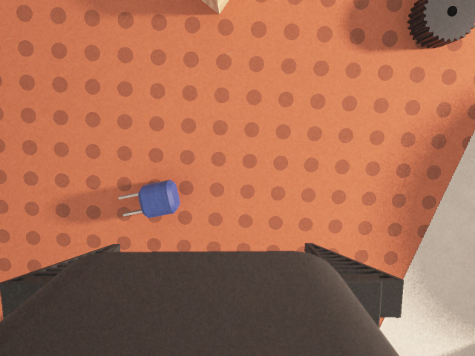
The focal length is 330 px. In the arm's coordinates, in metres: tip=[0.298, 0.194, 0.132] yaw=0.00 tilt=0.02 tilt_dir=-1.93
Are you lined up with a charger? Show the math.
Charger: at (156, 199)
Spot straight below the gripper: (220, 204)
Offset right in the picture ≈ -0.042 m
Offset up in the picture ≈ 0.010 m
Picture right, in the arm's axes = (cos(yaw), sin(yaw)) = (cos(0.00), sin(0.00)) = (1.000, 0.000)
Picture up, in the arm's axes = (-sin(yaw), cos(yaw)) = (0.000, 1.000)
Move = offset right × picture right + offset up × picture up = -0.042 × (1.000, 0.000) + 0.010 × (0.000, 1.000) = (-0.042, 0.010) m
Target = tip + move = (0.298, 0.194) + (-0.042, 0.010) = (0.256, 0.204) m
Distance to move = √((-0.042)² + 0.010²) = 0.043 m
Lined up (within 0.02 m)? 0.043 ≥ 0.02, so no
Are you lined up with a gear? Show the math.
Gear: at (441, 21)
Spot straight below the gripper: (220, 204)
Offset right in the picture ≈ 0.145 m
Offset up in the picture ≈ 0.126 m
Picture right, in the arm's axes = (cos(yaw), sin(yaw)) = (cos(0.00), sin(0.00)) = (1.000, 0.000)
Picture up, in the arm's axes = (-sin(yaw), cos(yaw)) = (0.000, 1.000)
Move = offset right × picture right + offset up × picture up = 0.145 × (1.000, 0.000) + 0.126 × (0.000, 1.000) = (0.145, 0.126) m
Target = tip + move = (0.298, 0.194) + (0.145, 0.126) = (0.443, 0.320) m
Distance to move = √(0.145² + 0.126²) = 0.192 m
Lined up (within 0.02 m)? 0.192 ≥ 0.02, so no
